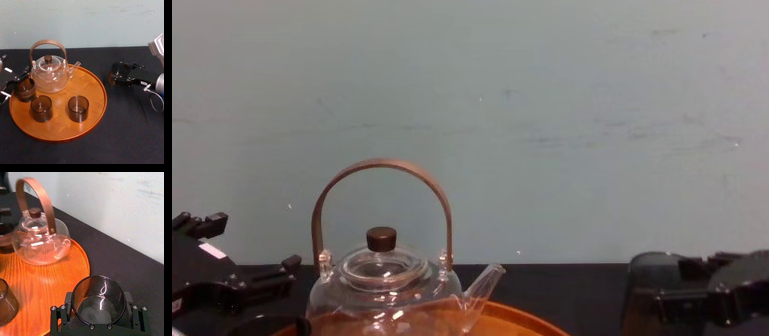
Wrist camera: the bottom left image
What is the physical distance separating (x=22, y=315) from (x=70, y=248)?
211 millimetres

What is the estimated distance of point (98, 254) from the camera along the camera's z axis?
1.251 ft

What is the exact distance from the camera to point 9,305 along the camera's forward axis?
230mm

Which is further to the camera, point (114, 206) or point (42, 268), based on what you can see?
point (114, 206)

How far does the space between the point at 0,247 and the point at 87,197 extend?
0.978 ft

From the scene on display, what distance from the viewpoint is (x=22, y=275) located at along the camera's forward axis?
1.084 ft

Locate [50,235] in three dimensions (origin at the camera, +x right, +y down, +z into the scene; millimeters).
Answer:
(-69, -39, 303)

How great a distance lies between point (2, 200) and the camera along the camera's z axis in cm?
70.6

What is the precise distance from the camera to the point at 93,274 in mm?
327

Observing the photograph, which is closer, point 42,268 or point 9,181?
point 42,268

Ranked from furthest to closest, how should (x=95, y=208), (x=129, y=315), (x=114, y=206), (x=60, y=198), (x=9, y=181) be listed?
(x=9, y=181) > (x=60, y=198) > (x=95, y=208) > (x=114, y=206) > (x=129, y=315)

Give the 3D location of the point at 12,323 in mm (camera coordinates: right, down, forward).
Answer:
(-123, 124, 246)

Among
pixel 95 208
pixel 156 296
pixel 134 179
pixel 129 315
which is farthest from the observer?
pixel 95 208

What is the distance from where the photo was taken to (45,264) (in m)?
0.331

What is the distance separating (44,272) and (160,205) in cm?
31.2

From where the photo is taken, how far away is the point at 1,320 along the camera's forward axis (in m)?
0.227

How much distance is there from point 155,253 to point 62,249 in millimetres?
247

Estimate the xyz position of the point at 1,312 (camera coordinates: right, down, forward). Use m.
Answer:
(-0.126, 0.092, 0.218)

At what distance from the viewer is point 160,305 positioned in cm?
25.8

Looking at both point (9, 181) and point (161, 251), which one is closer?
point (161, 251)

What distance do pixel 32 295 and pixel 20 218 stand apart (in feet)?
1.236

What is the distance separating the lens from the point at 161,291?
281mm

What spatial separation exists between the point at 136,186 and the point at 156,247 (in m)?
0.161
